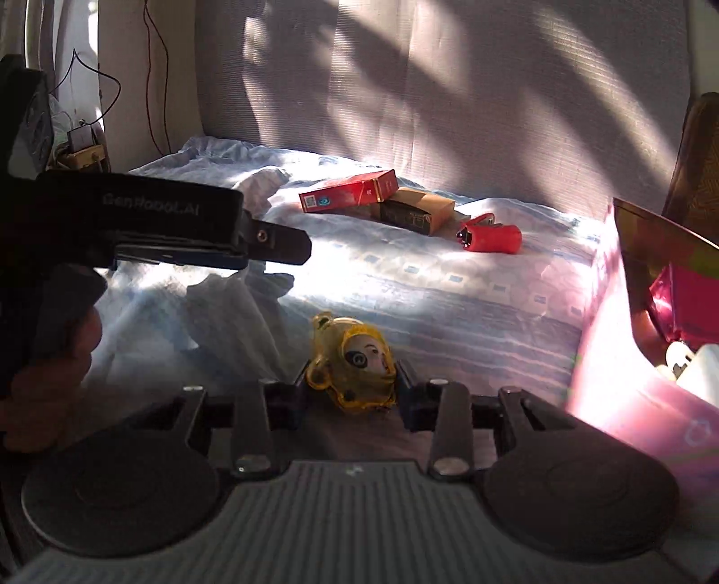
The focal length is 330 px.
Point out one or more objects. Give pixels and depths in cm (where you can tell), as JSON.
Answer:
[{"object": "small translucent yellow figurine", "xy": [353, 369], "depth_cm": 12.4}, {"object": "magenta box", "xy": [683, 306]}]

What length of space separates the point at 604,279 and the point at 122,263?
0.36 metres

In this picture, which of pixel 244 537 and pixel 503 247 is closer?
pixel 244 537

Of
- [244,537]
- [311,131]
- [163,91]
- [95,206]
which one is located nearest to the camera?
[244,537]

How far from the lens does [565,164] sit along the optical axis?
0.31 meters

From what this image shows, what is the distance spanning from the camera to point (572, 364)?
16.8 centimetres

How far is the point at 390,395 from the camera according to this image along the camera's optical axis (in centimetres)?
12.5

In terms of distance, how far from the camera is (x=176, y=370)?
0.16 meters

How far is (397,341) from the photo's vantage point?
184mm

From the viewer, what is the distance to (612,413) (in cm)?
9.0

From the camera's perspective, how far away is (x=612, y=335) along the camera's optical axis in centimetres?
10.8

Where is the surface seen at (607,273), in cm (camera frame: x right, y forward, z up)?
(15.9, 16.4, 0.9)

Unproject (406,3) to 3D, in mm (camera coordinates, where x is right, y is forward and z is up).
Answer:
(66, 290, 342)

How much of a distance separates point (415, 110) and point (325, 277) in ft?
0.89

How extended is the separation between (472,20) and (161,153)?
25.52 inches

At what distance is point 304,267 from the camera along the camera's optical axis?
243mm

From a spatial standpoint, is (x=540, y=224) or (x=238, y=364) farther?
(x=540, y=224)

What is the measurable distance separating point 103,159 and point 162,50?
0.853ft
